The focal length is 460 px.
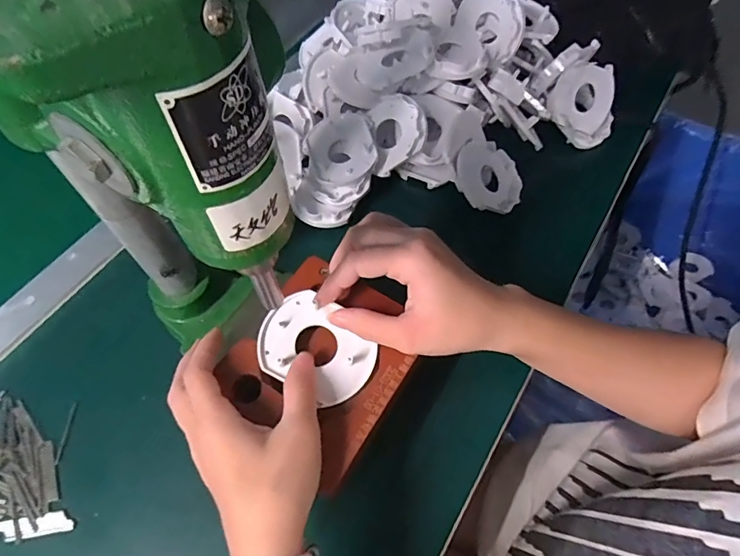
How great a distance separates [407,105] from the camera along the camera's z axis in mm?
390

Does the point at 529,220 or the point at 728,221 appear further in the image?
the point at 728,221

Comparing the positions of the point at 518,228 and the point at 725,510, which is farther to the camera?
the point at 518,228

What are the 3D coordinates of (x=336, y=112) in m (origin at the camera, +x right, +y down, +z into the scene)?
(-0.031, -0.153, 0.426)

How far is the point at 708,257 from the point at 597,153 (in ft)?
1.773

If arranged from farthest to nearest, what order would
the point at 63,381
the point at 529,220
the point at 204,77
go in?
the point at 529,220
the point at 63,381
the point at 204,77

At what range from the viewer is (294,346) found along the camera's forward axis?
11.02 inches

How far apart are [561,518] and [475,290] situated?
204 millimetres

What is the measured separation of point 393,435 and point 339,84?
0.302 meters

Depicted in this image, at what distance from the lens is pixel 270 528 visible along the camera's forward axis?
0.212m

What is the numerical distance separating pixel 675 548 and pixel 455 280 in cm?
17.7

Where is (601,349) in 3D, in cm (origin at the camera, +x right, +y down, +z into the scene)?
(14.9, 4.6, 29.7)

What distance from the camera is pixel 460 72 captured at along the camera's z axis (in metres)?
0.397

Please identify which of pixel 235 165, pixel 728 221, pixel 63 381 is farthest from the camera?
pixel 728 221

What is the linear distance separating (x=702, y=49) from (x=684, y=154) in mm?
319

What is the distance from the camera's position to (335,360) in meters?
0.279

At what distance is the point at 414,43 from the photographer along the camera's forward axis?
0.406m

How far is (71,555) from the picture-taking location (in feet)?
0.953

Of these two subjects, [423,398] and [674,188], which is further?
[674,188]

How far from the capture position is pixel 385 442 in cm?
33.2

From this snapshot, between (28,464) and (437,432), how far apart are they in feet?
0.941

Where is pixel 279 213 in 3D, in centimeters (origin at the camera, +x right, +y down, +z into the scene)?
(-3.2, -2.3, 16.5)

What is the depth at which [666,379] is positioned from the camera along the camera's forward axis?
0.993ft
